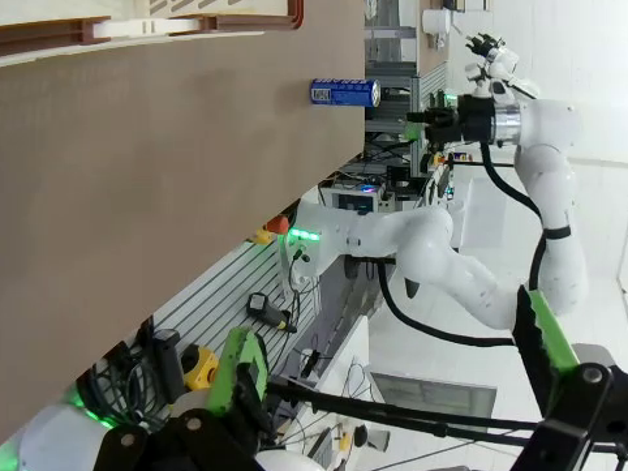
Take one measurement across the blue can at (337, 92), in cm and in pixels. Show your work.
Actual size ≈ 13.6 cm
Edges: (310, 92), (379, 94)
Size in pixels = √((379 − 310)² + (94 − 92)²) = 69 px
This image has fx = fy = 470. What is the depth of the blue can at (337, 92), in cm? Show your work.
Distance from the camera = focal length × actual size ÷ size in pixels = 470 × 13.6 ÷ 69 = 92.6 cm
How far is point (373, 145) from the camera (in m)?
2.933
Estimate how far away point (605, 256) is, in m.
4.566
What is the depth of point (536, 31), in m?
4.000
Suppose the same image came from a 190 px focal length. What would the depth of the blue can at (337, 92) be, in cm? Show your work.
Distance from the camera = focal length × actual size ÷ size in pixels = 190 × 13.6 ÷ 69 = 37.4 cm
